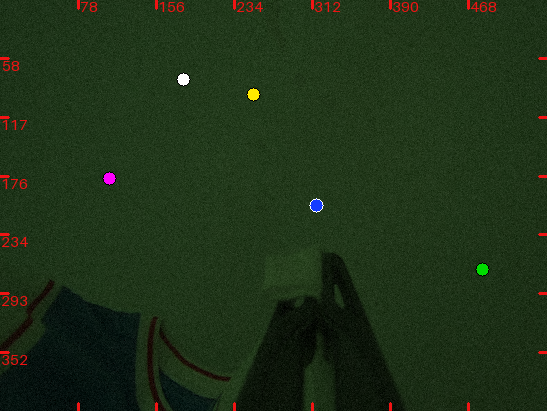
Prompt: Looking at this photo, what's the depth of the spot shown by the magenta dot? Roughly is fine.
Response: Approximately 62cm.

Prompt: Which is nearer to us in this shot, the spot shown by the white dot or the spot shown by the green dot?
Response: The spot shown by the green dot is in front.

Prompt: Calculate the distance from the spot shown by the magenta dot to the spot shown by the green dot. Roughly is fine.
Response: Around 60cm.

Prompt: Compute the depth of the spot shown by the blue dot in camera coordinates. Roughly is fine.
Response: The camera is 47cm from the spot shown by the blue dot.

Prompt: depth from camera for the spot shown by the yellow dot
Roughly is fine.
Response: Maybe 46cm.

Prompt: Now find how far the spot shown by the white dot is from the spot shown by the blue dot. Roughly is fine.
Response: Around 25cm.

